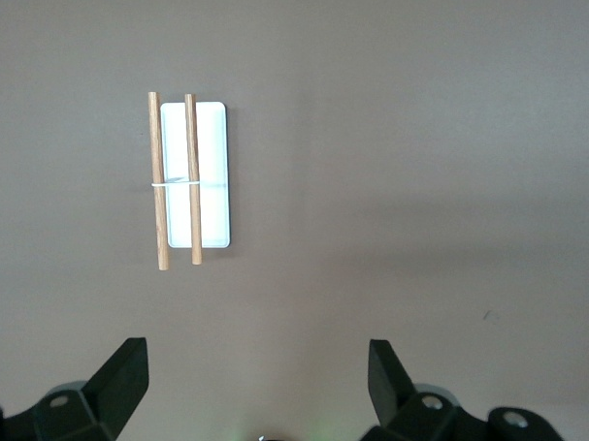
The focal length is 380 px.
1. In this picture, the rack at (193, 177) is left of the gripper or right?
Left
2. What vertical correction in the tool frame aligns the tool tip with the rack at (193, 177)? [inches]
3.6 inches up
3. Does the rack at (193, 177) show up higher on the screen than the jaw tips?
Yes
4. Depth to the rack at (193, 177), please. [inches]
22.1 inches
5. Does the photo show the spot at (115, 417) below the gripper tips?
Yes
